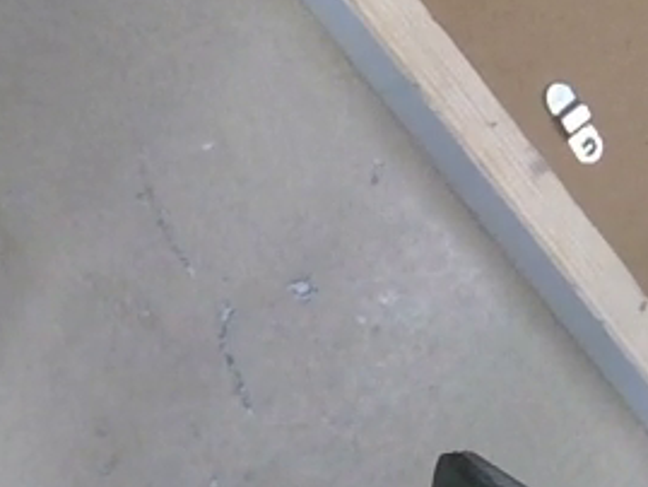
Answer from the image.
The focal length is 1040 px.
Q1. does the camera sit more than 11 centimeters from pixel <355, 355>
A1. yes

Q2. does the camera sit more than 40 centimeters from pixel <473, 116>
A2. no

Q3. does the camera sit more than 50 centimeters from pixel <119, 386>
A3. no

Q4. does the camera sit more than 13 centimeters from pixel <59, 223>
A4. yes

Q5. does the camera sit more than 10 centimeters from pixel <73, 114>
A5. yes

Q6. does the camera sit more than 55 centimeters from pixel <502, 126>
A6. no

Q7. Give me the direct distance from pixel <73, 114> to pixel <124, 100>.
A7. 1.3 centimeters

